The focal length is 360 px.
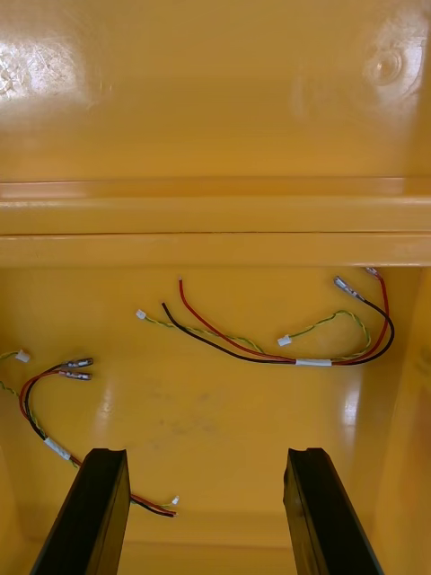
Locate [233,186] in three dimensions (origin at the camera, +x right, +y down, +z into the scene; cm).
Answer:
(1.4, -5.4, 19.0)

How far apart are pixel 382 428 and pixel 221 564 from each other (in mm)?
183

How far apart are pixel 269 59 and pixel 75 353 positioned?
0.21 metres

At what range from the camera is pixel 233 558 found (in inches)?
11.90

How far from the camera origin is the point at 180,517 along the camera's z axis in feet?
0.96

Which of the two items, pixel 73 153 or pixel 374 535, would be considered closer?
pixel 73 153

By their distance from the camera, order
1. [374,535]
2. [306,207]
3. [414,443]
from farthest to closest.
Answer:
[374,535] → [414,443] → [306,207]

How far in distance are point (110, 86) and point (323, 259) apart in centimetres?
14.4

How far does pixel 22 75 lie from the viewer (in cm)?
18.8

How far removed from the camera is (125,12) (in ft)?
0.58

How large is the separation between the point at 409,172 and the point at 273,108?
0.09m

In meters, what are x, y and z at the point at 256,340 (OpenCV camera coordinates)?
(0.032, 0.035, 0.236)

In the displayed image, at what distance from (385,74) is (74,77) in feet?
0.54

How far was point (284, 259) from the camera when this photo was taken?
0.499 feet

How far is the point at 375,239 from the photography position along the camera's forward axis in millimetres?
148

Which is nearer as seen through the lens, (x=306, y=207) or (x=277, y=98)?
(x=306, y=207)

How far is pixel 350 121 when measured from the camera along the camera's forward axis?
190mm

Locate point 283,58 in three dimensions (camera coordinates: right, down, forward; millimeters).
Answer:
(39, -118, 181)

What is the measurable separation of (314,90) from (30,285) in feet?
0.67

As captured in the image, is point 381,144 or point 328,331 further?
point 328,331

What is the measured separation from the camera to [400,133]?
0.19 metres

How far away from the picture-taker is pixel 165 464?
0.903ft

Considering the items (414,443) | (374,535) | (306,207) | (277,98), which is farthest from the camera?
(374,535)
